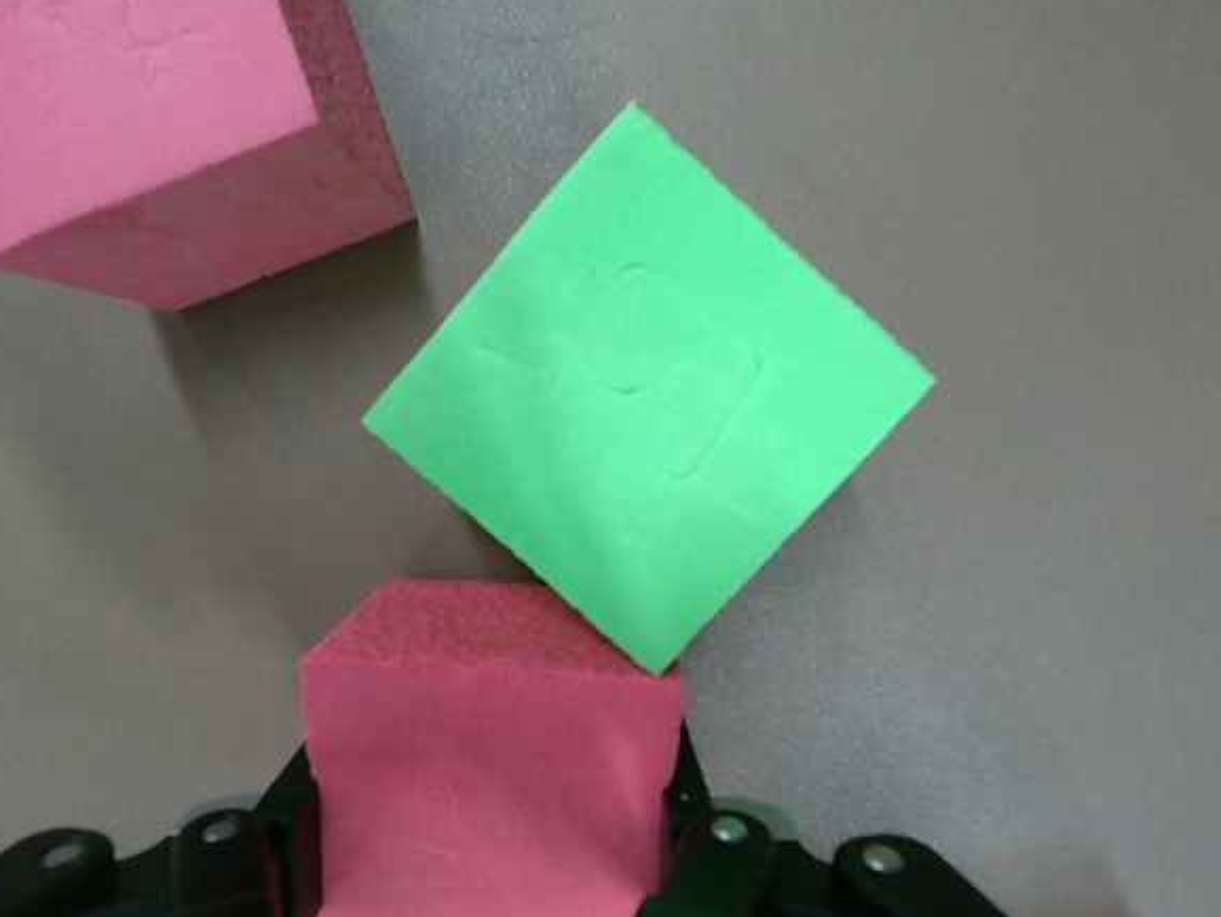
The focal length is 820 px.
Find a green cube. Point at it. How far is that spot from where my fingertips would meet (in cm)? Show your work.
Where the fingertips would meet: pixel (500, 783), depth ≈ 16.4 cm
Green cube: pixel (651, 400), depth ≈ 11.9 cm
Forward = object depth − fingertip depth = 11.9 − 16.4 = -4.5 cm
Right of the fingertips ≈ 2.5 cm
Down from the fingertips ≈ -7.3 cm
Straight-line distance = √(forward² + right² + down²) = √((-4.5)² + 2.5² + (-7.3)²) = 8.9 cm
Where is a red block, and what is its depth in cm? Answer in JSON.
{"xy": [493, 770], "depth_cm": 12.5}
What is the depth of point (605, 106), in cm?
17.4
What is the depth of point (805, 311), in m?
0.116
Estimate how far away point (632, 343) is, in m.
0.118
